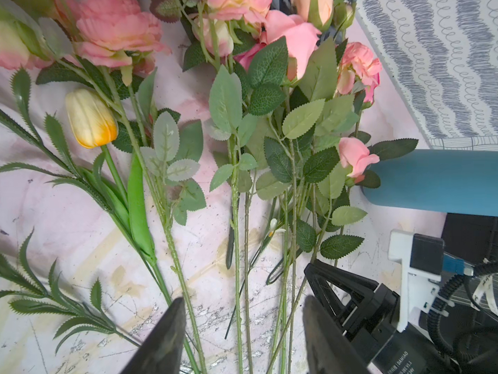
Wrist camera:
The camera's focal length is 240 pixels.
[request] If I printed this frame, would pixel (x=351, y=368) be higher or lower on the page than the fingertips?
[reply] In the frame, pixel (x=351, y=368) appears lower than the fingertips.
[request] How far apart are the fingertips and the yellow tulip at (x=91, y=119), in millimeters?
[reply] 176 millimeters from the fingertips.
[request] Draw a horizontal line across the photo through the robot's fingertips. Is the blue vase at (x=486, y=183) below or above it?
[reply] In the photo, the blue vase at (x=486, y=183) is above the robot's fingertips.
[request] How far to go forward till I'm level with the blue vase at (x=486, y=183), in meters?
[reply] 0.196 meters more.
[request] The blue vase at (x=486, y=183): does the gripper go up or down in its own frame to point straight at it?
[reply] For pointing at the blue vase at (x=486, y=183), the required vertical shift in the gripper's own frame is down.
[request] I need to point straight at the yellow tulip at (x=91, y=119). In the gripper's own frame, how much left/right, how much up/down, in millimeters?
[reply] It's 120 millimeters left and 42 millimeters up in the gripper's frame.
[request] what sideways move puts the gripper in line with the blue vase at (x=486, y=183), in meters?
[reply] Best guess: 0.303 meters right.
